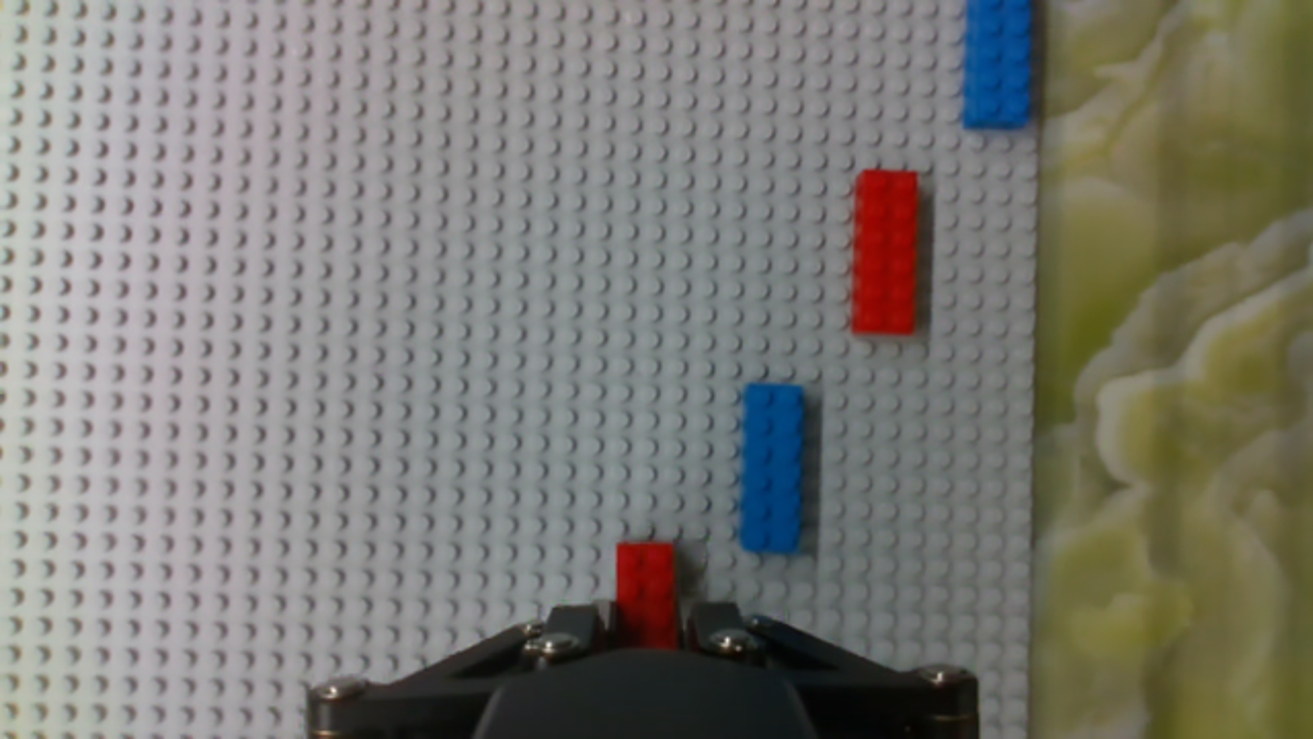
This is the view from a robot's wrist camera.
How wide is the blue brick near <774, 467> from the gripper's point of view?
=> 1.7 cm
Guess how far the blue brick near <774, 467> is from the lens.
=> 26.1 cm
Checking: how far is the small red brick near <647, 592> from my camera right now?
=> 24.6 cm
